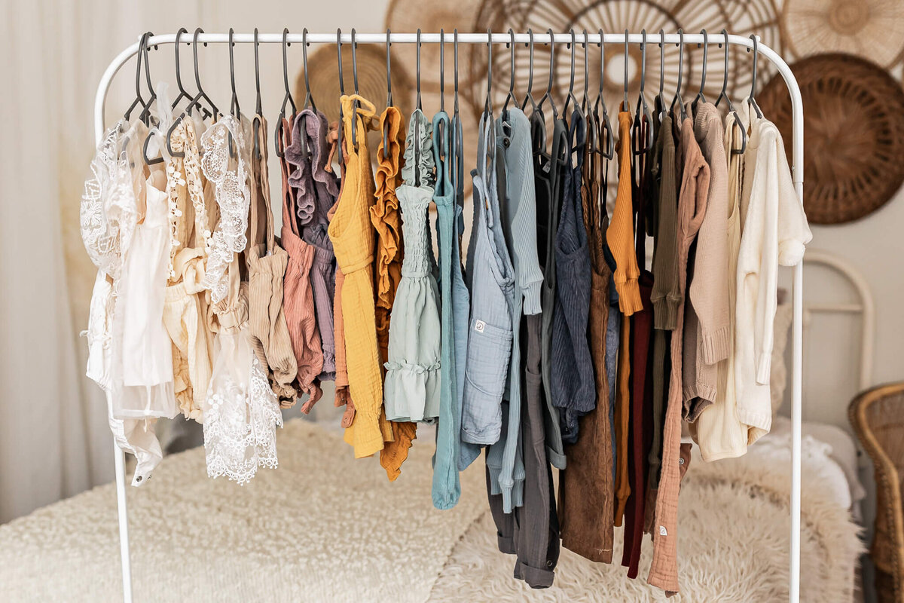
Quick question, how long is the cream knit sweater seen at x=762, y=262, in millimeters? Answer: Around 434 millimeters, longest side.
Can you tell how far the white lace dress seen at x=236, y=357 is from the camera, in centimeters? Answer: 123.5 centimeters or so.
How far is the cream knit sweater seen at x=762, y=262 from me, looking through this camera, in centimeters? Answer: 116.2 centimeters from the camera.
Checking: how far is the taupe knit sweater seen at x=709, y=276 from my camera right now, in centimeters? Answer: Maybe 116.7 centimeters.
